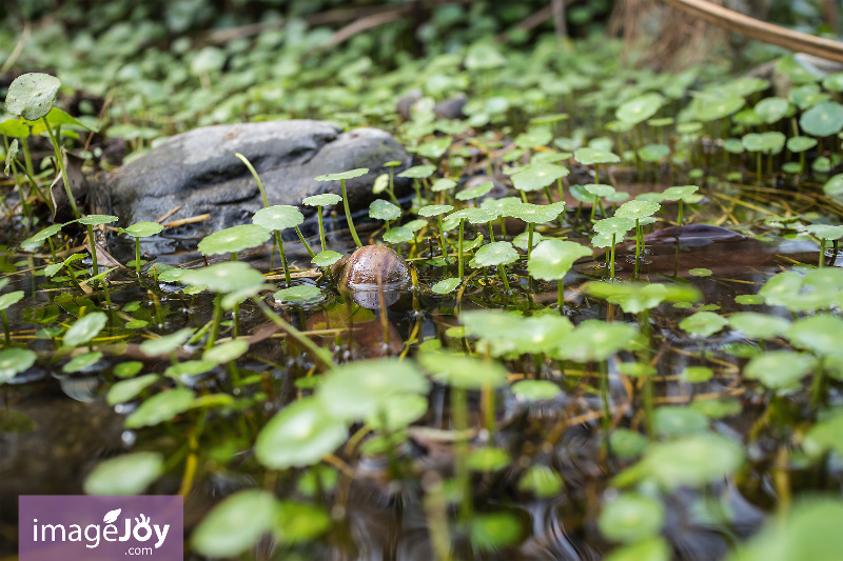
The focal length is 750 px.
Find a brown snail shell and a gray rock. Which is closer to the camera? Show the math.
Brown snail shell: pixel (372, 275), depth ~ 37.9 cm
Gray rock: pixel (229, 180), depth ~ 51.1 cm
Compare the depths: 37.9 < 51.1
Closer: brown snail shell
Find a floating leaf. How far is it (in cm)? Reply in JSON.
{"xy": [368, 386], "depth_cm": 22.4}
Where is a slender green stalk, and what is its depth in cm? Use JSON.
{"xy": [462, 451], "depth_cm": 22.7}
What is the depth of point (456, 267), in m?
0.397
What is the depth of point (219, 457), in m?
0.259
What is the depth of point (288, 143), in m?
0.526
